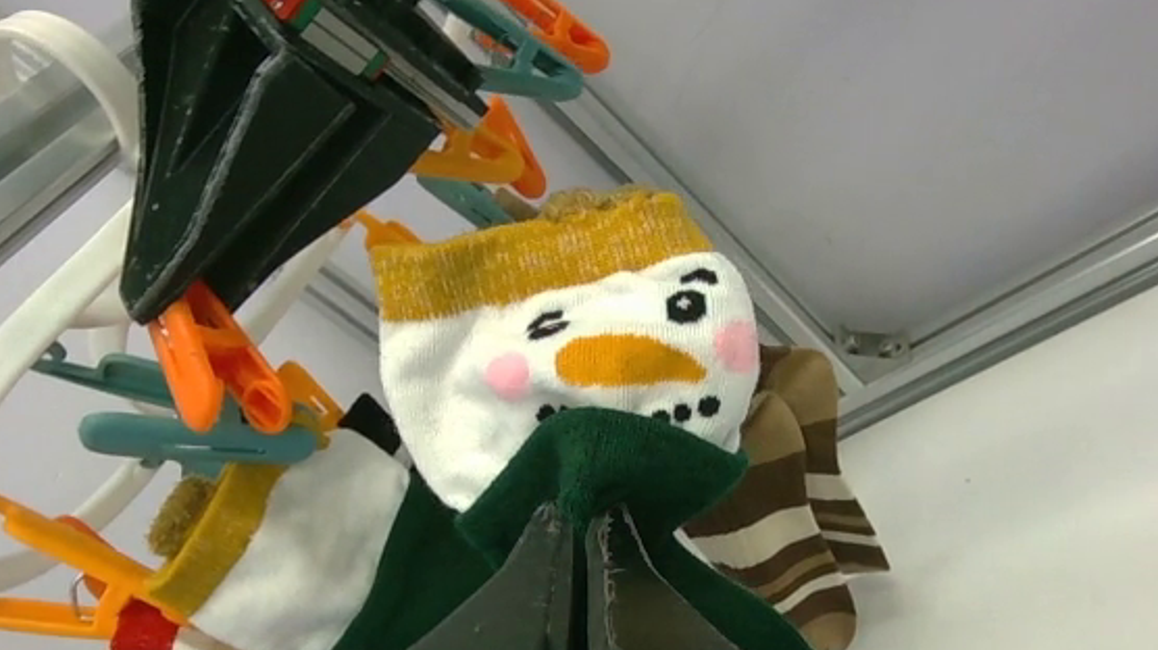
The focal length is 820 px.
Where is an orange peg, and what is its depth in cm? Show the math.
Position in the image: (207, 357)
Edges: (175, 403), (254, 345)
Apparent size = sqrt((254 - 175)^2 + (403 - 345)^2) = 98 px
Physical size ≈ 2.4 cm
Distance = focal length * physical size / apparent size = 820 * 2.4 / 98 = 20.1 cm
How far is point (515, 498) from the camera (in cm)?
14.4
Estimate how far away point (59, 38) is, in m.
0.261
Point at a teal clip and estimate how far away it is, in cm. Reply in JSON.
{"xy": [536, 73], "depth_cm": 30.8}
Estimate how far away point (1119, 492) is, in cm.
43.6
